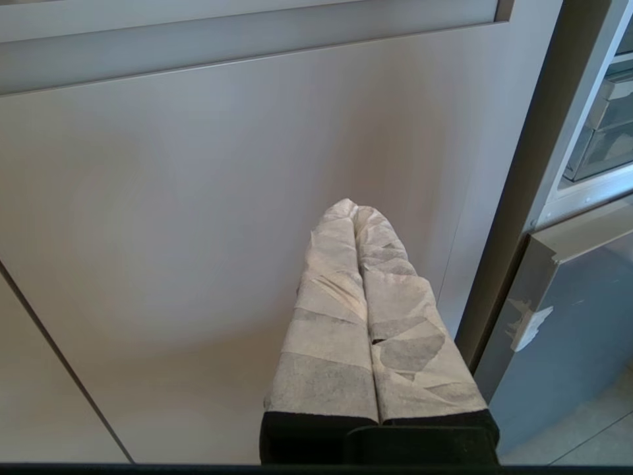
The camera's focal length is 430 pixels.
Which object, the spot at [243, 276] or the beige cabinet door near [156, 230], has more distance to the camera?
spot at [243, 276]
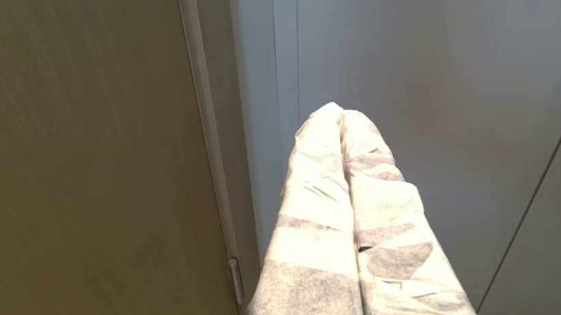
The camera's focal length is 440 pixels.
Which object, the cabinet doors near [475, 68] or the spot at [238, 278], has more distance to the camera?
spot at [238, 278]
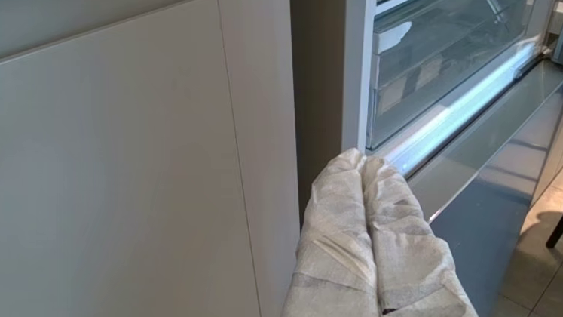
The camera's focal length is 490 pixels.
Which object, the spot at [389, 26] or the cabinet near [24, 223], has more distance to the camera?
spot at [389, 26]
